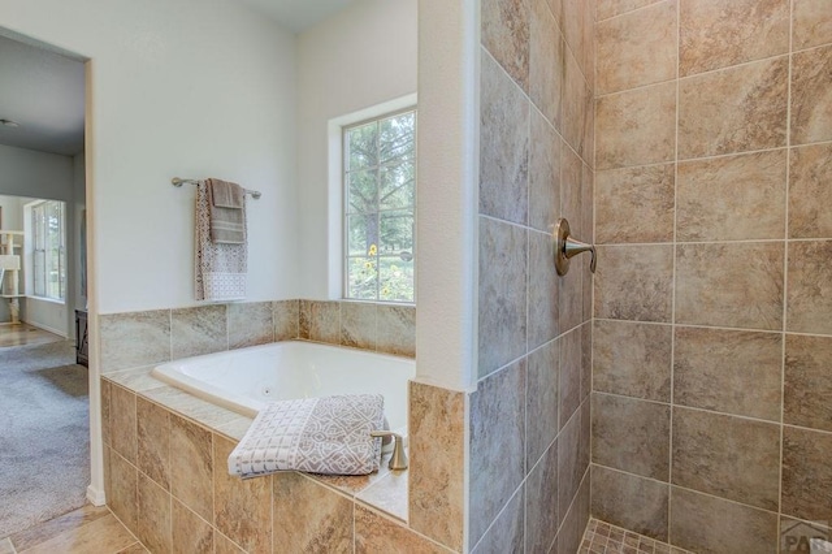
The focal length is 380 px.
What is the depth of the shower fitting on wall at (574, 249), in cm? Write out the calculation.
Endpoints: (563, 217), (563, 276)
Actual size ~ 18.5 cm
Apparent size = 276 - 217 = 59 px
Depth = focal length * actual size / apparent size = 380 * 18.5 / 59 = 119.2 cm
